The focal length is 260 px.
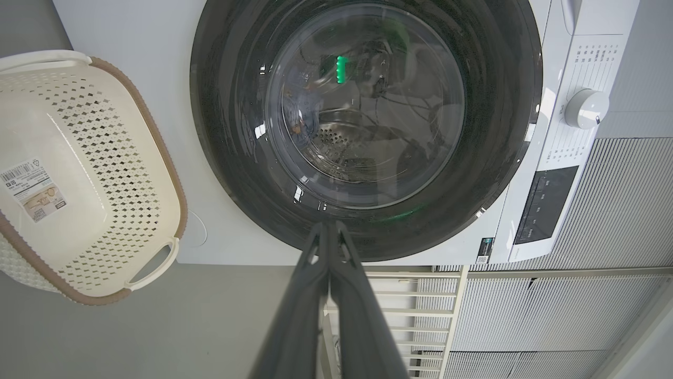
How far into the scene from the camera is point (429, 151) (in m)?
0.38

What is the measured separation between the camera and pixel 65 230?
0.35 m

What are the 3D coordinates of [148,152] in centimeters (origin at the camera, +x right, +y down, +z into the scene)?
(-29.5, -5.0, 39.7)

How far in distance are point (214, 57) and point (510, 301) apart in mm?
2026

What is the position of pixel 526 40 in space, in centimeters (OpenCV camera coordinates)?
(20.3, -15.2, 26.1)

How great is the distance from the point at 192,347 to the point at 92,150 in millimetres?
504

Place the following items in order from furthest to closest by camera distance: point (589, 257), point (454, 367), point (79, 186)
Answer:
1. point (454, 367)
2. point (589, 257)
3. point (79, 186)

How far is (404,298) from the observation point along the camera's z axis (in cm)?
149.2

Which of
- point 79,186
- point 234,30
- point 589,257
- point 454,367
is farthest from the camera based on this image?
point 454,367

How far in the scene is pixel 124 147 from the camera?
388 millimetres

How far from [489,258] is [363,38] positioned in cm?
41.3

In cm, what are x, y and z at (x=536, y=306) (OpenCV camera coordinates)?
(129.8, 79.1, 159.5)

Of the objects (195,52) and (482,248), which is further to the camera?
(482,248)

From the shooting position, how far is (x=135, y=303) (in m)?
0.46

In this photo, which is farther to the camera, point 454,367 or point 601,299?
point 454,367

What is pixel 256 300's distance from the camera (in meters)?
0.94

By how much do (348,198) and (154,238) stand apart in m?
0.32

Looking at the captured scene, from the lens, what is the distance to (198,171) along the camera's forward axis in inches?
16.99

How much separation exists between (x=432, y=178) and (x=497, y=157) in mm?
88

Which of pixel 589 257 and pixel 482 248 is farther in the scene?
pixel 589 257

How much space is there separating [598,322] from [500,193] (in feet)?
7.14

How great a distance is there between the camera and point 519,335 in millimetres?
1733

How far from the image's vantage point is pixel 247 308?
88.0 centimetres
